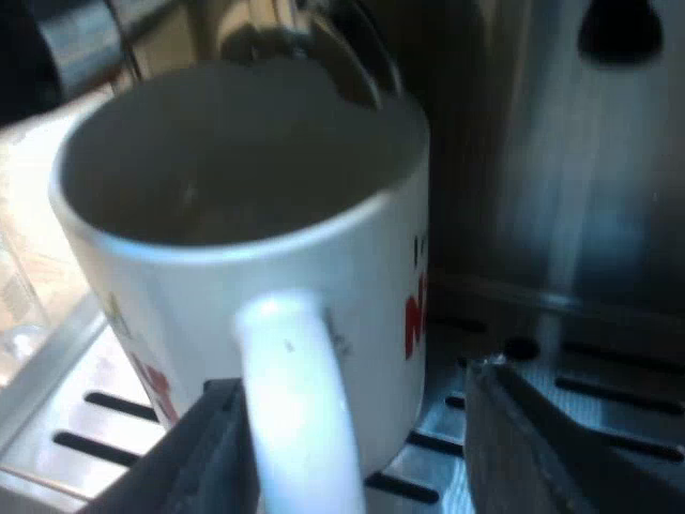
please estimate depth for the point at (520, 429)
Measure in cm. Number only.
9.5

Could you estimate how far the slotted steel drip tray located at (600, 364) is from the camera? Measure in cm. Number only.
21.1

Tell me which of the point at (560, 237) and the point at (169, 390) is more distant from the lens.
point at (560, 237)

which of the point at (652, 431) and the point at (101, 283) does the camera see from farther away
point at (652, 431)

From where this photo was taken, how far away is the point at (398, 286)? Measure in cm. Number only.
15.1

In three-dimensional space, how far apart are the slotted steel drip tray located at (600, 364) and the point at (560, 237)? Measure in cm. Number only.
4.3

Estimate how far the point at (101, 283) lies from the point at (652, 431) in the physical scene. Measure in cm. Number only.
15.6

